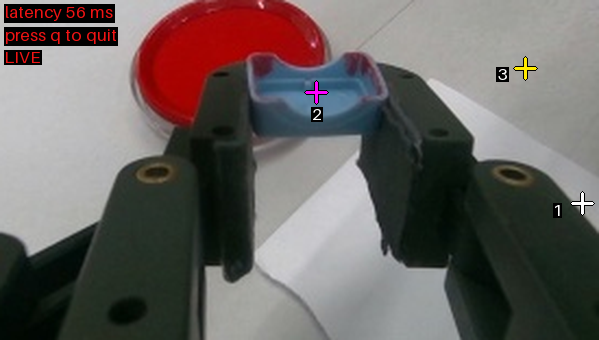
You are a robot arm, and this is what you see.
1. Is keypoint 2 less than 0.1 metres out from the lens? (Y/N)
Y
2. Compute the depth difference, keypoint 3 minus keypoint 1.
Around 0.035 metres
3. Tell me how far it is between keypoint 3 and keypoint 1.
Around 0.064 metres
